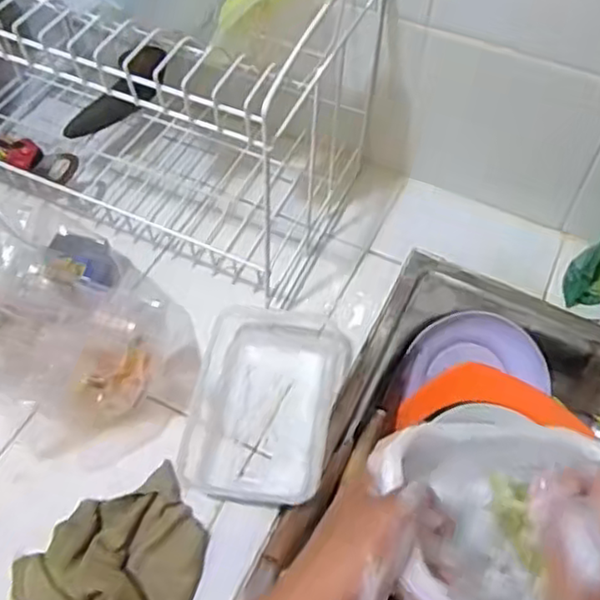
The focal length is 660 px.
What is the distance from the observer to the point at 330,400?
2.098 ft

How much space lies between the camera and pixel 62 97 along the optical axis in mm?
820

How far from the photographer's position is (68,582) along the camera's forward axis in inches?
21.25

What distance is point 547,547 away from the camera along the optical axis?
35.6cm

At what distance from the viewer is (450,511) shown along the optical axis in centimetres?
48.7

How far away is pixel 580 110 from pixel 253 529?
0.53 meters

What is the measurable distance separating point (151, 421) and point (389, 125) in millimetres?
432

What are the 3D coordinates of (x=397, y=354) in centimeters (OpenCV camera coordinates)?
(10.5, 5.1, 69.9)

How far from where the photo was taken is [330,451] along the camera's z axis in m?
0.63

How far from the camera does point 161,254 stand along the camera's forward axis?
74.6cm

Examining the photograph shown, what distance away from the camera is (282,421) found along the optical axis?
655mm

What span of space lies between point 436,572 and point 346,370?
247mm

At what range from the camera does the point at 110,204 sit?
2.541ft

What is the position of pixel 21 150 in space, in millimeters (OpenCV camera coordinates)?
(-293, -165, 720)

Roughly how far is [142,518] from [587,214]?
1.801ft

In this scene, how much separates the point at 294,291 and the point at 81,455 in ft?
0.83

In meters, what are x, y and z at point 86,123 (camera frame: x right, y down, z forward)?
(-0.239, -0.205, 0.758)
